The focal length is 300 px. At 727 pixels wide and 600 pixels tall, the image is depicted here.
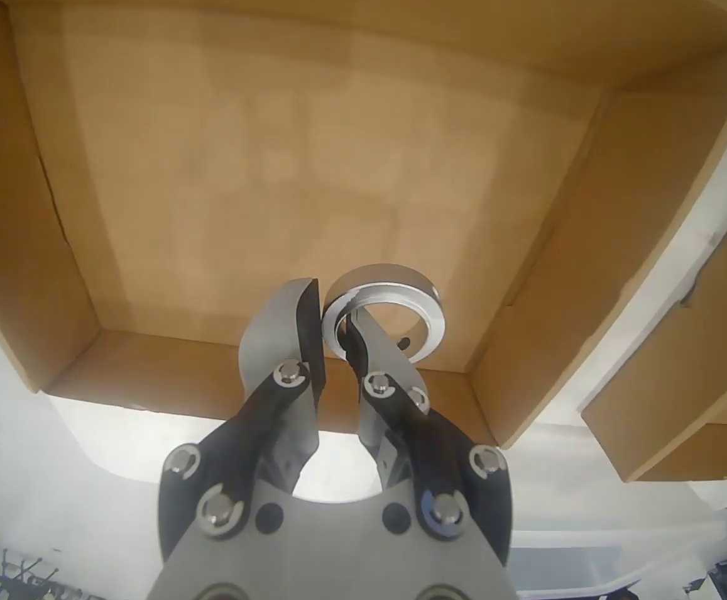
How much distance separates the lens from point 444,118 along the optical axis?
15.9cm

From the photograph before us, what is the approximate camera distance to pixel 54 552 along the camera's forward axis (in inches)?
81.81

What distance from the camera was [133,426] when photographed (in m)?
0.28

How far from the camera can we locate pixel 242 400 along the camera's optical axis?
19.3 cm

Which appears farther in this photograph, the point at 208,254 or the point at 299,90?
the point at 208,254

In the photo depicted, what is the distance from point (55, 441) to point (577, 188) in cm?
212.1

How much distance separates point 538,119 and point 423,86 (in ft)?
0.21

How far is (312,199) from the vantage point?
17.7 cm

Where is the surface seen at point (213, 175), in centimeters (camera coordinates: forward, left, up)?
(16.7, 8.7, 7.2)

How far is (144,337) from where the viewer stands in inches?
8.54

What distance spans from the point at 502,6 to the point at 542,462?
1.331 feet

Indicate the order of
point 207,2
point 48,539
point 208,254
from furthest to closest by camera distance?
point 48,539, point 208,254, point 207,2

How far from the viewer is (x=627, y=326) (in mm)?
241

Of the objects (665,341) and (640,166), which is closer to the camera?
(640,166)

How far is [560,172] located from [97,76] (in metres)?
0.26

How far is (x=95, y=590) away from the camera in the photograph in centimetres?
265.0

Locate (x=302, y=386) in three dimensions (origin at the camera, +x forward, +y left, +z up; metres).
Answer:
(0.087, 0.018, -0.025)

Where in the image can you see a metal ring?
[382,278]
